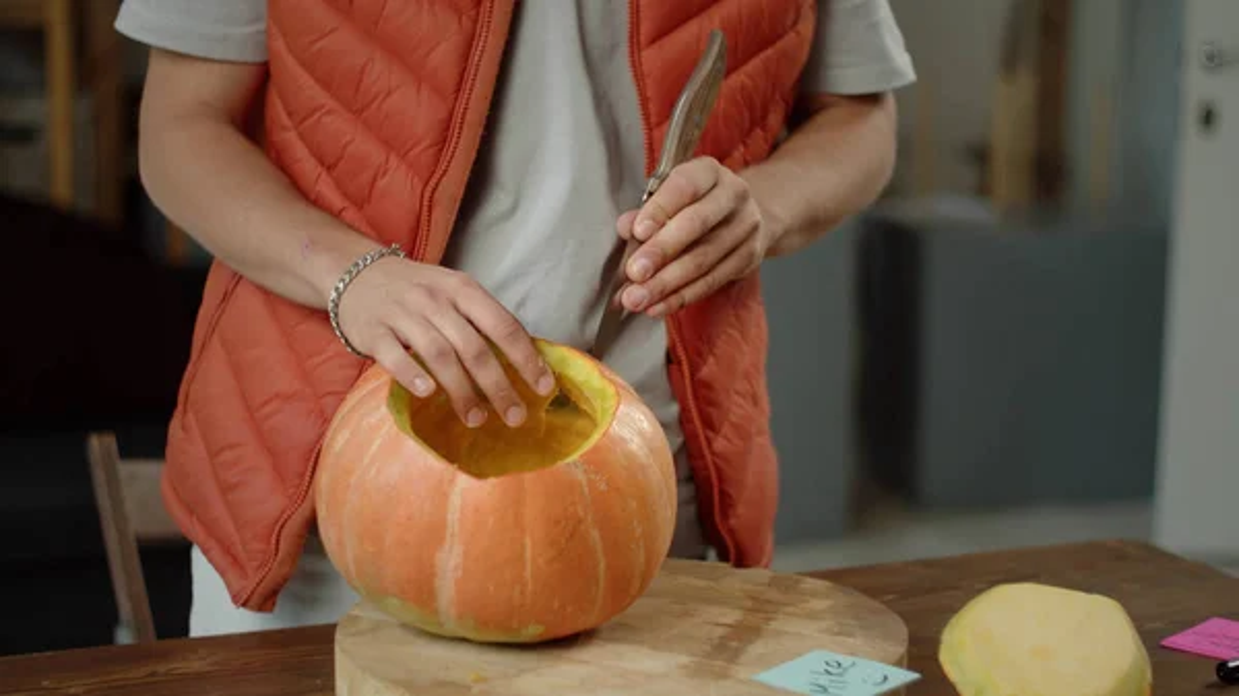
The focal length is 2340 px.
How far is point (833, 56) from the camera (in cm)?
202.8
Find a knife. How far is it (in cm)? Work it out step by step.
Pixel: (668, 162)
Opposite edges: (593, 356), (721, 34)
Apparent size = sqrt((721 - 593)^2 + (356 - 34)^2) = 347 px
Real size ≈ 26.0 cm
Depth = focal length * real size / apparent size = 2340 * 26.0 / 347 = 175.3 cm
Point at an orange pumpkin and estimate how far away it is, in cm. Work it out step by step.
Pixel: (498, 507)
Opposite edges: (316, 507), (672, 502)
Apparent size = sqrt((672 - 316)^2 + (507 - 502)^2) = 356 px
Real size ≈ 24.0 cm
Depth = focal length * real size / apparent size = 2340 * 24.0 / 356 = 157.8 cm
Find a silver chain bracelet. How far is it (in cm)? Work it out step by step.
Pixel: (345, 283)
Opposite edges: (335, 333), (385, 246)
Apparent size = sqrt((385 - 335)^2 + (333 - 246)^2) = 100 px
Real size ≈ 7.3 cm
Depth = focal length * real size / apparent size = 2340 * 7.3 / 100 = 170.8 cm
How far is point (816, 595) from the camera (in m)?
1.694
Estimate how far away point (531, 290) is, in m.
1.843
